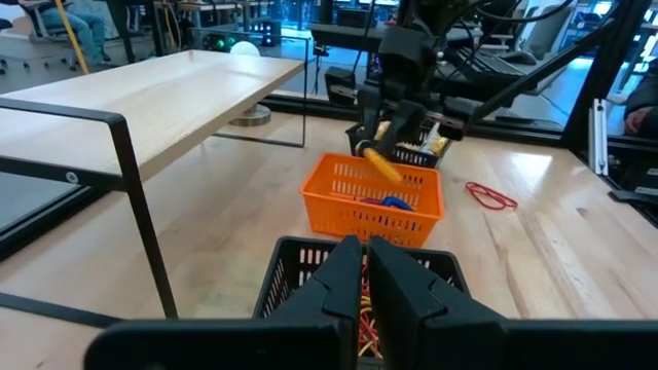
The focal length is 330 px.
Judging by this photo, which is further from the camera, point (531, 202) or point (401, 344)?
point (531, 202)

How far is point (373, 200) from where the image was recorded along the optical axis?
0.423 metres

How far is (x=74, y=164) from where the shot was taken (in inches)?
7.78

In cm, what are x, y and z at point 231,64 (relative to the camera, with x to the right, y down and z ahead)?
(-14.8, -18.4, 49.2)

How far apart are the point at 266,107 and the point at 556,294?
25.07 inches

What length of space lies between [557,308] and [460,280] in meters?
0.134

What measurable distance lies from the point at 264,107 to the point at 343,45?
619 mm

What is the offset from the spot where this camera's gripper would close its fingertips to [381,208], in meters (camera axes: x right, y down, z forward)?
(0.043, 0.002, 0.243)

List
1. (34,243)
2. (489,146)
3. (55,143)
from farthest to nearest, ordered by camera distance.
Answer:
1. (489,146)
2. (34,243)
3. (55,143)

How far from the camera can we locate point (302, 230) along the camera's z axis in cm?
40.6

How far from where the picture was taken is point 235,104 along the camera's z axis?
0.324 metres

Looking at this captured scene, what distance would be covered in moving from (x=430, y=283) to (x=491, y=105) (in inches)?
29.43

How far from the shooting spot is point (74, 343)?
0.261 metres

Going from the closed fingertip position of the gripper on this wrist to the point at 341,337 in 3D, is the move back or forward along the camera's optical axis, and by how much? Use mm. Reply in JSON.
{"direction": "back", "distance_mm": 74}

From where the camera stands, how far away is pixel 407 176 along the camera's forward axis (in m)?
0.447

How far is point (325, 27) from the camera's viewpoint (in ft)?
4.075

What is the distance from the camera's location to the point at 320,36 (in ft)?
4.118

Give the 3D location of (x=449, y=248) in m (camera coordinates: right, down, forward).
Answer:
(0.140, 0.071, 0.394)

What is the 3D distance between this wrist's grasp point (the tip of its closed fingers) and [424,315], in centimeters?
5.1

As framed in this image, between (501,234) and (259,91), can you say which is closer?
(259,91)

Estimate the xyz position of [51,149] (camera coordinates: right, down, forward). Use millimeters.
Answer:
(-181, -25, 213)

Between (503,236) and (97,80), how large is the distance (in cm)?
51.4

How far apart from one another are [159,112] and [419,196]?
12.66 inches

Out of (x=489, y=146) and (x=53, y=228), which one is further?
(x=489, y=146)

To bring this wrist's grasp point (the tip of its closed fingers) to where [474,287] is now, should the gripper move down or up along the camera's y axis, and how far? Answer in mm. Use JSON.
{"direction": "down", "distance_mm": 83}

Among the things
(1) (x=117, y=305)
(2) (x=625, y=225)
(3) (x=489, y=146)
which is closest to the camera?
(1) (x=117, y=305)

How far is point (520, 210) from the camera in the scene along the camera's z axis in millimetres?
480
